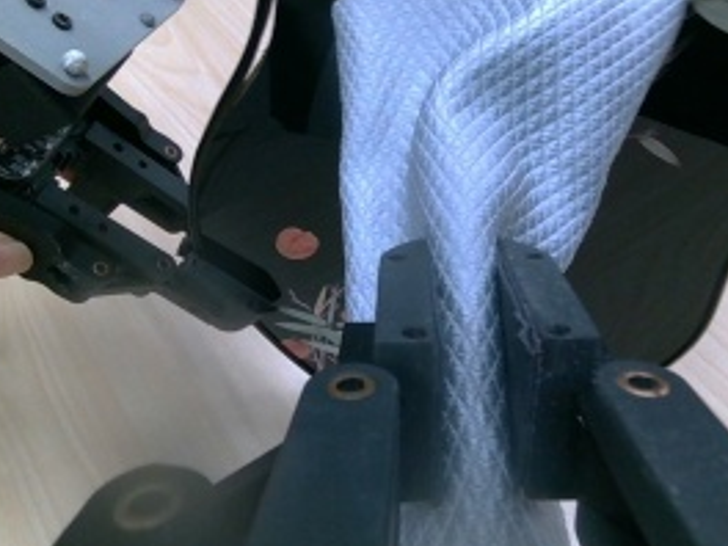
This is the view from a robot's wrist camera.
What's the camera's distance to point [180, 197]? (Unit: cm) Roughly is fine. About 24 cm
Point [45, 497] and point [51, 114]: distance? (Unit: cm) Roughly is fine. About 19 cm
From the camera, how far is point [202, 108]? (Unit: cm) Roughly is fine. About 41 cm
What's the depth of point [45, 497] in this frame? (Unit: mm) About 288 mm
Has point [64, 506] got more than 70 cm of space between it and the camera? No
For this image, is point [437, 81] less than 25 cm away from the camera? Yes
